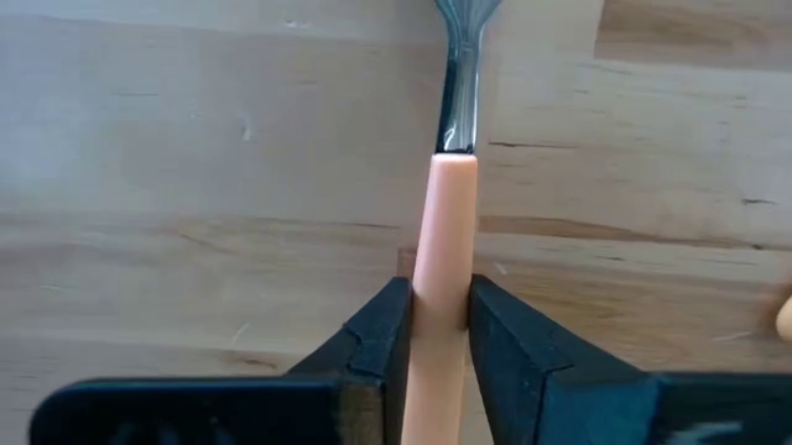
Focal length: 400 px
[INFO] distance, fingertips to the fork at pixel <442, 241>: 2 cm
